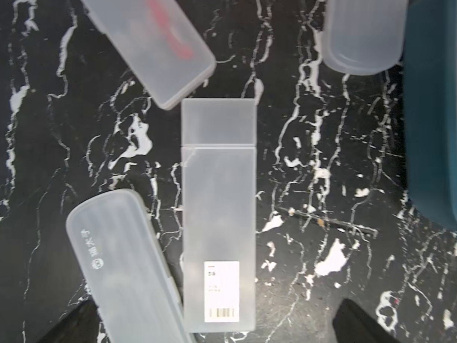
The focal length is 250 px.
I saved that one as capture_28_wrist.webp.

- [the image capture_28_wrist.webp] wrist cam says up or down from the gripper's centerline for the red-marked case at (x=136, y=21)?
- Up
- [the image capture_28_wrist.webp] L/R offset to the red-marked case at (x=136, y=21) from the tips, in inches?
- Left: 2.9 inches
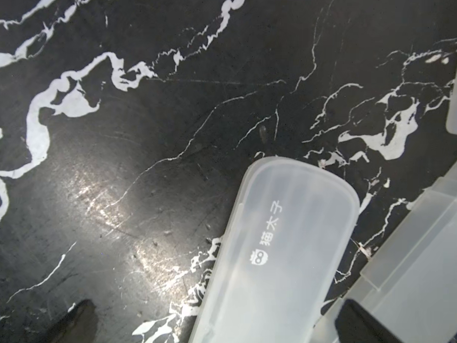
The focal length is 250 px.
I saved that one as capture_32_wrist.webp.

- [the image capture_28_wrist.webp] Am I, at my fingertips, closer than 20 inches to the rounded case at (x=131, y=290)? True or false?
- True
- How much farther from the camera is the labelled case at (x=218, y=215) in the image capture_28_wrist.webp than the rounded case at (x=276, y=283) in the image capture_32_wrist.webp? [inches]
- 3.3 inches
